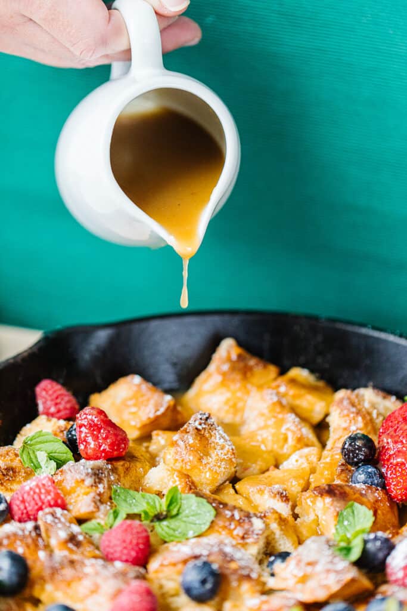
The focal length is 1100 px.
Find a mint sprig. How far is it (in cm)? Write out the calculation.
Pixel: (159, 512)
Endpoints: (82, 525), (214, 515)
Apparent size = √((214 − 82)² + (525 − 515)²) = 132 px
True size ≈ 5.2 cm
Distance = focal length × true size / apparent size = 1100 × 5.2 / 132 = 43.3 cm
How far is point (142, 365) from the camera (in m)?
0.575
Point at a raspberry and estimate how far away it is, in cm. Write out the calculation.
Pixel: (34, 499)
Endpoints: (9, 511), (56, 487)
Apparent size = √((56 − 9)² + (511 − 487)²) = 53 px
True size ≈ 2.1 cm
Distance = focal length × true size / apparent size = 1100 × 2.1 / 53 = 43.6 cm
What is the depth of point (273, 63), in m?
0.569
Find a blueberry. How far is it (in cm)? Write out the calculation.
Pixel: (201, 580)
Endpoints: (199, 560), (202, 602)
Apparent size = √((202 − 199)² + (602 − 560)²) = 42 px
True size ≈ 1.5 cm
Distance = focal length × true size / apparent size = 1100 × 1.5 / 42 = 39.3 cm
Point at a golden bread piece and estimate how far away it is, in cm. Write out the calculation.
Pixel: (336, 500)
Endpoints: (297, 511), (397, 507)
Apparent size = √((397 − 297)² + (511 − 507)²) = 100 px
True size ≈ 4.1 cm
Distance = focal length × true size / apparent size = 1100 × 4.1 / 100 = 45.1 cm
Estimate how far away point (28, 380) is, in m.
0.540
